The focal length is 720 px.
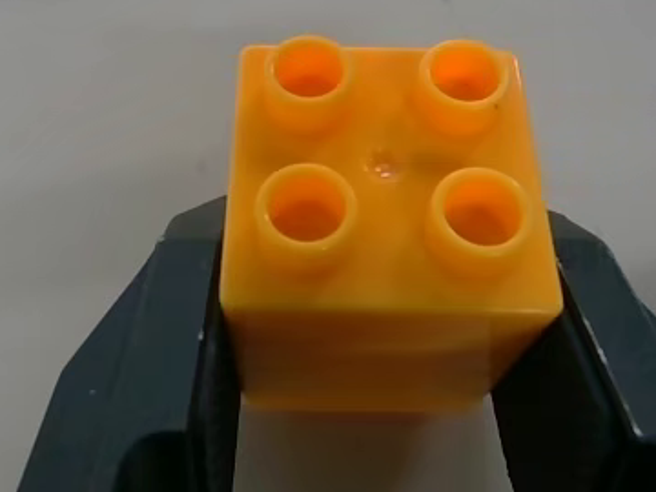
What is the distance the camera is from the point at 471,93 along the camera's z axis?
82 millimetres

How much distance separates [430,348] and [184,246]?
0.093 feet

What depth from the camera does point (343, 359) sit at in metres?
0.082

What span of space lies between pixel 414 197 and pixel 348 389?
2.6cm

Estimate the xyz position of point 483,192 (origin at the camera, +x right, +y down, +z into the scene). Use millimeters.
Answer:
(16, -6, 73)

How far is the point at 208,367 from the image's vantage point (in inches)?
2.60

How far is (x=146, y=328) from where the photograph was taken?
67 mm

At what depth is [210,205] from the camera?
0.087 m

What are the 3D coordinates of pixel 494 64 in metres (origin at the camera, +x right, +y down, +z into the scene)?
(0.019, -0.020, 0.079)

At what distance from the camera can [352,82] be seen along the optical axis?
0.078m

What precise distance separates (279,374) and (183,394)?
25mm

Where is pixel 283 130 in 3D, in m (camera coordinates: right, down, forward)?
(-0.005, -0.013, 0.079)

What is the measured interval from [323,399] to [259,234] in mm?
29

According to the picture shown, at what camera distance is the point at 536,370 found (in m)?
0.077

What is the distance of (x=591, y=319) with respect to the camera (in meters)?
0.070

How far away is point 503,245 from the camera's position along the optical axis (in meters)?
0.069
